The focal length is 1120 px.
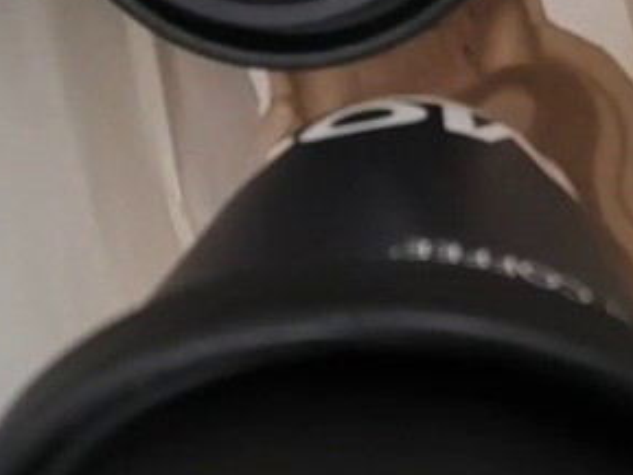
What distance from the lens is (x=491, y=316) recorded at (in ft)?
0.284

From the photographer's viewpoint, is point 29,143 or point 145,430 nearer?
point 145,430

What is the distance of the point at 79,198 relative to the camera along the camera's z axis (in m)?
0.304

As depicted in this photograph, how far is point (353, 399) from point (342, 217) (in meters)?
0.035

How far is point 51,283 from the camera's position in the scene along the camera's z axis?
1.004 ft

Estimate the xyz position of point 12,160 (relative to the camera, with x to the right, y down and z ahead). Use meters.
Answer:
(-0.083, -0.020, 0.298)

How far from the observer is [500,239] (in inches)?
4.53

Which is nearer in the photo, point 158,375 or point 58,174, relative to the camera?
point 158,375

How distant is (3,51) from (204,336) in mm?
227

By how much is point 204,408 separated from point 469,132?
0.082 metres

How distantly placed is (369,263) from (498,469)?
1.9 cm

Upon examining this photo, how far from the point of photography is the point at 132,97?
303 mm

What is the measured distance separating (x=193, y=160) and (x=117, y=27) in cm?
4.3

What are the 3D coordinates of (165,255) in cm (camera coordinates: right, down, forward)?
(-4.2, 0.5, 31.3)

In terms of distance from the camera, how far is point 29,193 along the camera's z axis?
300 millimetres

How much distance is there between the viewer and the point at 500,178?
14.1cm

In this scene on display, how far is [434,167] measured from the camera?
13.8cm

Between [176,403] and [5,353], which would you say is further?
[5,353]

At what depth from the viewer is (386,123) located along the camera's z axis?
0.161m

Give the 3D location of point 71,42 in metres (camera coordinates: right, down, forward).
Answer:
(-0.067, -0.052, 0.297)
